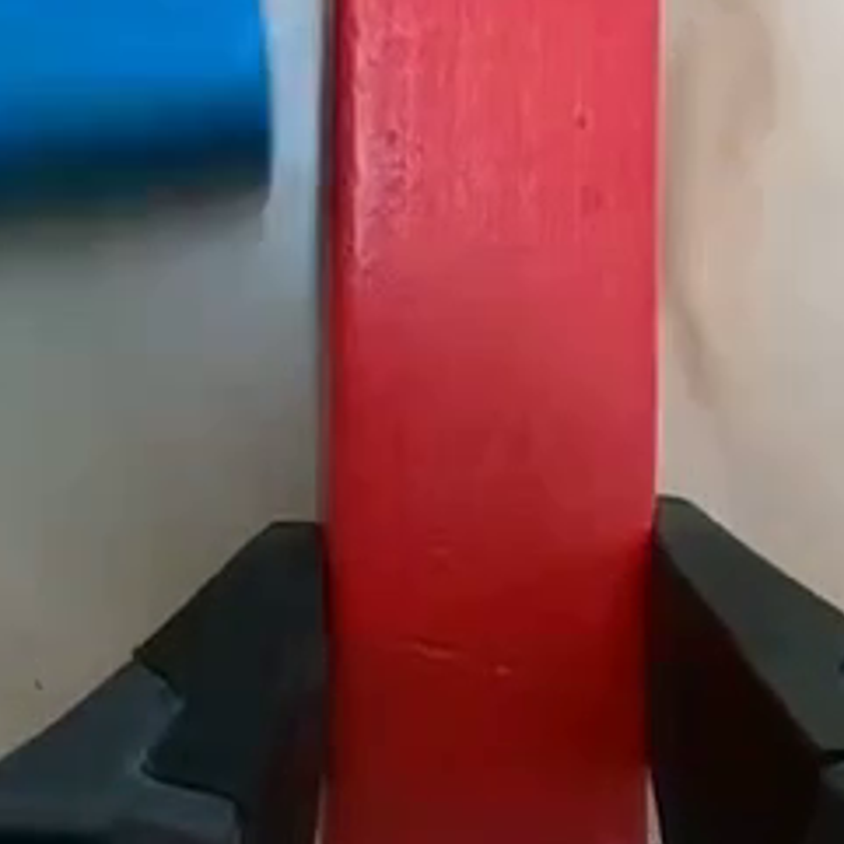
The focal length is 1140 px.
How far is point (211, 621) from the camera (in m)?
0.081
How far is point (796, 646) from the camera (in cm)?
7.6
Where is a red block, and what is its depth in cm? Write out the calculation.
Position in the image: (492, 267)
Edge pixels: (326, 342), (652, 346)
Size in the image = √((652 − 326)² + (346 − 342)²) = 326 px
Real size ≈ 2.7 cm
Depth = focal length × real size / size in the image = 1140 × 2.7 / 326 = 9.4 cm
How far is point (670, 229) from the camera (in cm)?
11.5
